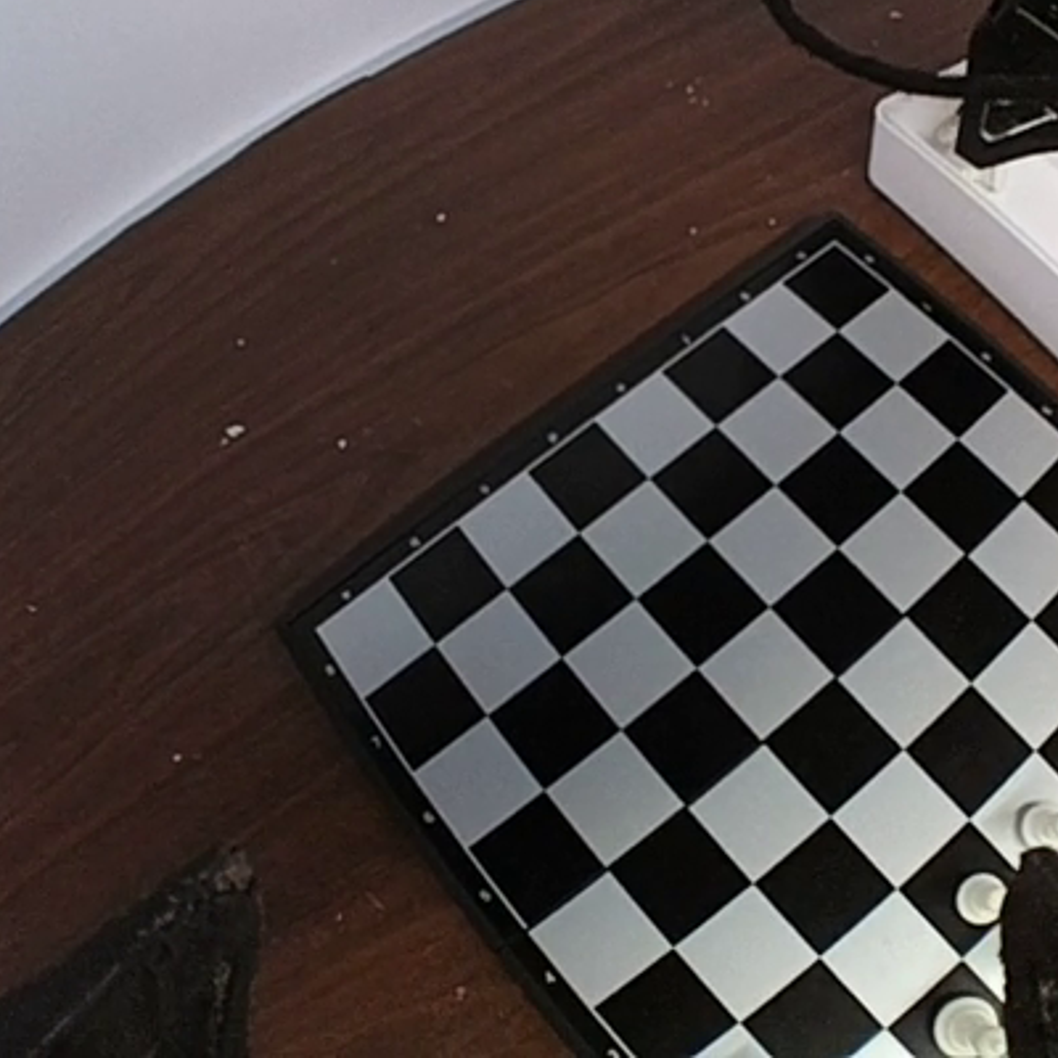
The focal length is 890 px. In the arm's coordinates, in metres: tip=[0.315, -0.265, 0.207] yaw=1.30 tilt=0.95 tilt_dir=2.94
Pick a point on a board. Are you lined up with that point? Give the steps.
Board: pixel (786, 583)
Where the gripper would land if it went straight down: (691, 910)
Gap right in the image ≈ 0.034 m
Gap up in the image ≈ 0.106 m
Image right, in the arm's axes = (cos(yaw), sin(yaw)) = (cos(1.30), sin(1.30)) = (0.267, 0.964)
Image up, in the arm's axes = (-sin(yaw), cos(yaw)) = (-0.964, 0.267)
Move = gap right × image right + gap up × image up = 0.034 × (0.267, 0.964) + 0.106 × (-0.964, 0.267) = (-0.093, 0.061) m
Target = tip + move = (0.315, -0.265) + (-0.093, 0.061) = (0.222, -0.204) m
Distance to move = √((-0.093)² + 0.061²) = 0.111 m
Lined up (within 0.02 m)? 0.111 ≥ 0.02, so no
